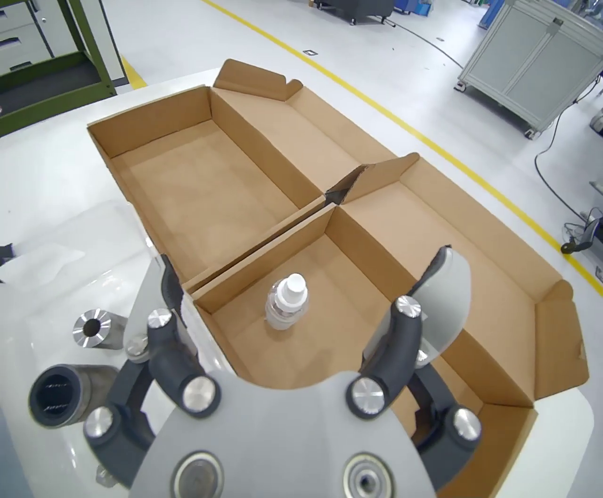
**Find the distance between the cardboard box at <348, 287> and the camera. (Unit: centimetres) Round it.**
31

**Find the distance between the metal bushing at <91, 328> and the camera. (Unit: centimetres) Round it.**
22

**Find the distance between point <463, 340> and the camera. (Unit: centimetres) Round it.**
24

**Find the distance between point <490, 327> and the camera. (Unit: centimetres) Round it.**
25

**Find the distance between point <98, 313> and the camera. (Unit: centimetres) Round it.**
22

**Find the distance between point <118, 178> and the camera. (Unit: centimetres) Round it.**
32

